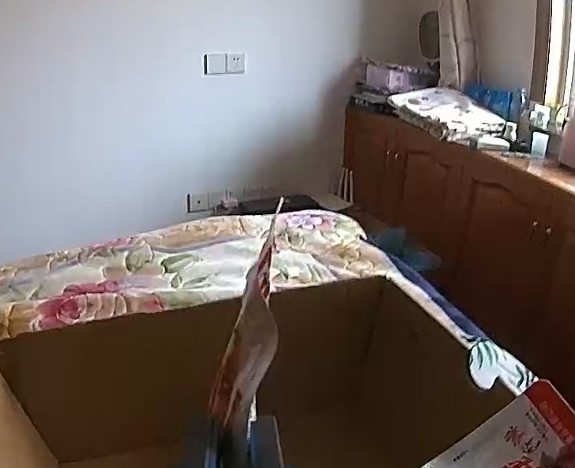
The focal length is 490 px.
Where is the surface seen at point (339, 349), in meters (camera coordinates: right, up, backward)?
(0.043, -0.092, -0.383)

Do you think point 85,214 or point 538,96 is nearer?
point 538,96

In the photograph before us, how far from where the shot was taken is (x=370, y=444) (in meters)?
0.365

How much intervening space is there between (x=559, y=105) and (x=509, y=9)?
17.29 inches

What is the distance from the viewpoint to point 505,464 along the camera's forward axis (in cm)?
17.9

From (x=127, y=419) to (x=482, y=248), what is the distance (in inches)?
59.46

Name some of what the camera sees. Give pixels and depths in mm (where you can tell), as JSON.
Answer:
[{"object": "open cardboard box", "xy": [165, 327], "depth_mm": 313}, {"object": "red label", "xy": [253, 335]}]

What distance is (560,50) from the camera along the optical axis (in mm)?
1613

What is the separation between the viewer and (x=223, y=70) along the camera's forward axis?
1932 millimetres

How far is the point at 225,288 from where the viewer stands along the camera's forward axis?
1.055 metres

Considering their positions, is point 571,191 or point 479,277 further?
point 479,277

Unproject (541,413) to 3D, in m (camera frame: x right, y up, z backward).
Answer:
(0.119, -0.077, -0.190)

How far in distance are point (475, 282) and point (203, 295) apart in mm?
1065

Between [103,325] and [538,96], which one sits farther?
[538,96]

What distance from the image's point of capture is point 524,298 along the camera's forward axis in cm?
144.9

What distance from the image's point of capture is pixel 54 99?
1.665 meters

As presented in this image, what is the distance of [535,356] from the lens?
4.636 ft

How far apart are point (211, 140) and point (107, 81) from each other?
1.677ft
